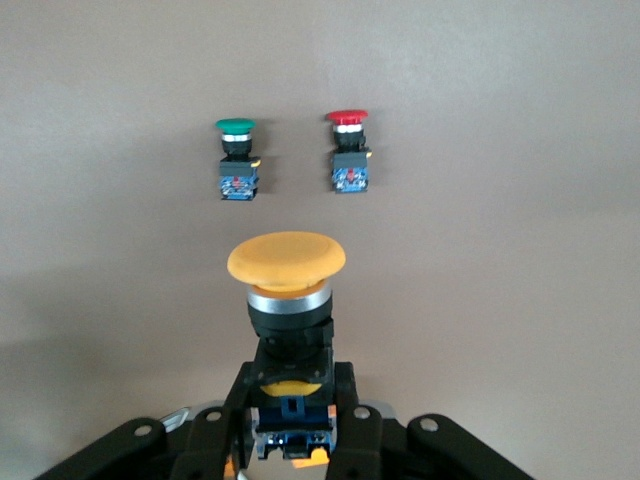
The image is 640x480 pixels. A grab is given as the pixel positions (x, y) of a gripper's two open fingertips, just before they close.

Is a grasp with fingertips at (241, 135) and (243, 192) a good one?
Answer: No

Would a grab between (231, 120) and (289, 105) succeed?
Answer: No

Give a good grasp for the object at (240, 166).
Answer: [[214, 158], [270, 159]]

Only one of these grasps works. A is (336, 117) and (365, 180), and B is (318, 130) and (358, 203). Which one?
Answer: B

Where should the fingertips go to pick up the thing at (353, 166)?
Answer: [[322, 152], [380, 148]]

